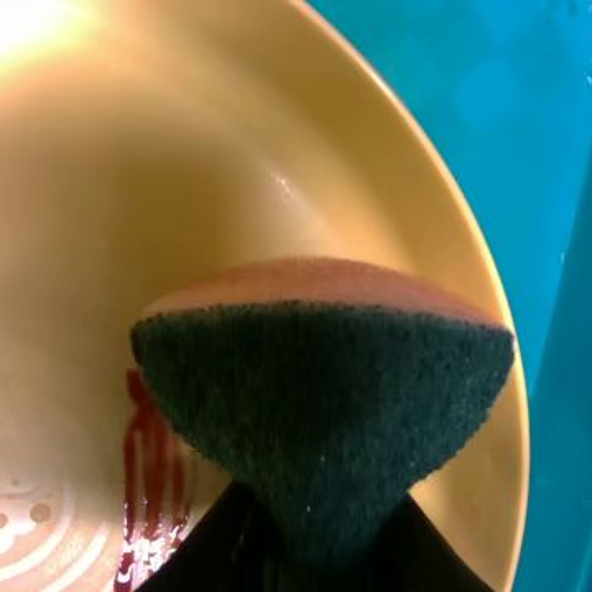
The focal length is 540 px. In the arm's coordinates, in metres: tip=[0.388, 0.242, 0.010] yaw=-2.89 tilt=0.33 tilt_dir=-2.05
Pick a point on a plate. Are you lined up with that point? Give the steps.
Plate: at (160, 145)
Going straight down, the gripper lands at: (313, 489)
Error right in the picture ~ -0.024 m
Error up in the picture ~ 0.060 m
Picture right, in the arm's axes = (cos(yaw), sin(yaw)) = (cos(-2.89), sin(-2.89)) = (-0.969, -0.249)
Picture up, in the arm's axes = (-sin(yaw), cos(yaw)) = (0.249, -0.969)
Move = error right * picture right + error up * picture up = -0.024 * (-0.969, -0.249) + 0.060 * (0.249, -0.969) = (0.038, -0.052) m
Target = tip + move = (0.388, 0.242) + (0.038, -0.052) = (0.426, 0.190) m
Length of the move = sqrt(0.038**2 + (-0.052)**2) = 0.064 m
Lined up (within 0.02 m)? 0.064 >= 0.02, so no
